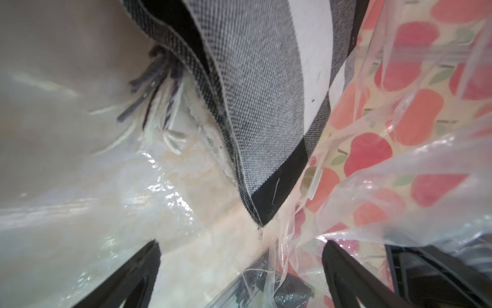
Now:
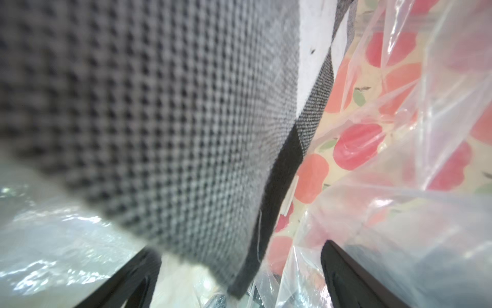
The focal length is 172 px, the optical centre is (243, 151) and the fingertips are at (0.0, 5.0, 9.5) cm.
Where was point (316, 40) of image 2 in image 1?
[316, 94]
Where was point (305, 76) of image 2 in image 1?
[309, 113]
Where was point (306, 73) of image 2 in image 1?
[309, 111]
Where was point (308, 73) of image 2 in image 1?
[311, 111]
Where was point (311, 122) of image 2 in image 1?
[313, 137]
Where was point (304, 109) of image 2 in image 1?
[309, 129]
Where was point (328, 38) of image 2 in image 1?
[325, 88]
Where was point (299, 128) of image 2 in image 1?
[305, 140]
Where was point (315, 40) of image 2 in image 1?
[313, 95]
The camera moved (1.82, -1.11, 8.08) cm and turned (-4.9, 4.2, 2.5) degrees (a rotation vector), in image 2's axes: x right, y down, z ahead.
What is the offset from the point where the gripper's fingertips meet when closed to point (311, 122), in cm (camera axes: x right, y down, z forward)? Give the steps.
Same point in image 1: (313, 137)
Lens distortion: small, but non-square pixels can throw off triangulation
Depth ≈ 11.1 cm
Right of the camera = (x - centre x) × depth / focal length = (311 - 243) × 11.1 / 172 = 4.4 cm
Down from the camera = (y - centre y) × depth / focal length = (122 - 151) × 11.1 / 172 = -1.9 cm
From the fingertips = (right, down, depth) - fingertips = (4.4, -1.9, 11.1) - (0.0, 5.0, 9.5) = (4.4, -6.9, 1.6) cm
Between the fingers? no
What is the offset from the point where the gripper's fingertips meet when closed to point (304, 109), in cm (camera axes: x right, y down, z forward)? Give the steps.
Same point in image 1: (309, 129)
Lens distortion: small
With the camera's turn undone = (309, 129) rotated by (4.9, -4.2, -2.5) degrees = (294, 112)
Shift in x = 294 - 304 = -10 px
Pixels from centre = 294 - 243 = 51 px
Depth = (focal length × move right - pixels from centre × move ahead) / shift = (172 × 1.82 - 51 × 8.08) / (-10) = (313.04 - 412.08) / (-10) = -99.04 / (-10) = 9.9 cm
Right of the camera = (x - centre x) × depth / focal length = (304 - 243) × 9.9 / 172 = 3.5 cm
Down from the camera = (y - centre y) × depth / focal length = (109 - 151) × 9.9 / 172 = -2.4 cm
From the fingertips = (right, down, depth) - fingertips = (3.5, -2.4, 9.9) - (0.0, 5.0, 9.5) = (3.5, -7.4, 0.4) cm
Between the fingers? no
